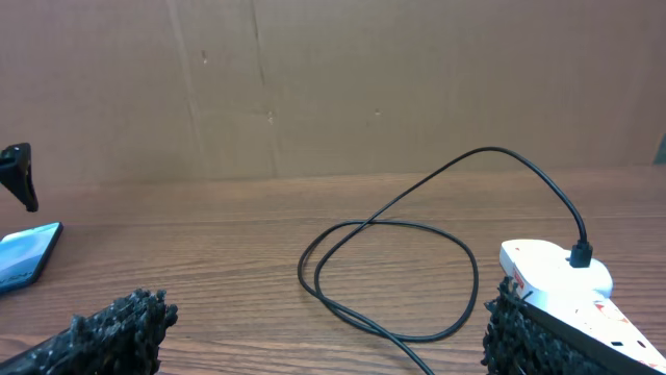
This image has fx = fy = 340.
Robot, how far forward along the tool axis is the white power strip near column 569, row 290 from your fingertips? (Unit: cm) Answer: That'd be 13.9 centimeters.
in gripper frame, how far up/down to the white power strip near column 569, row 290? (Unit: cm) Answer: It's 11.6 centimeters down in the gripper's frame.
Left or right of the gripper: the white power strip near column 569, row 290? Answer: Should be right.
